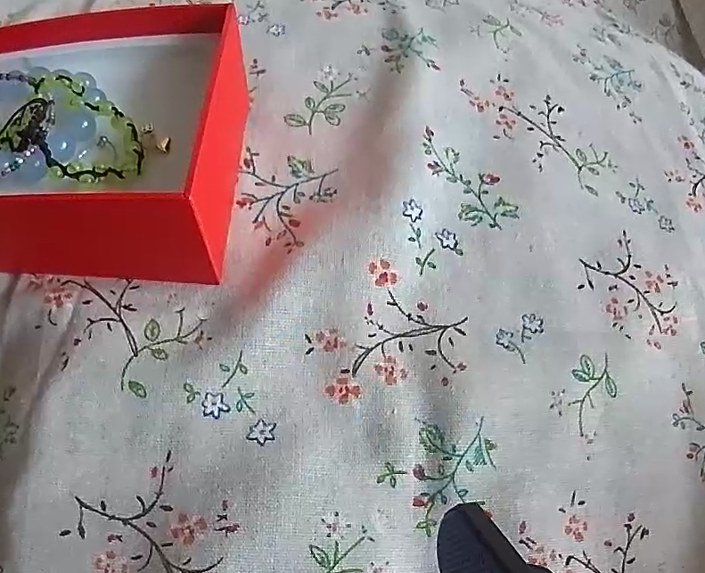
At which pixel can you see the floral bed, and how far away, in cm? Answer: [413, 376], 19.3 cm
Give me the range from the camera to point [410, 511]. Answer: 17.1 cm.
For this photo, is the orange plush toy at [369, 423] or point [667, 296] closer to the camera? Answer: Not visible.
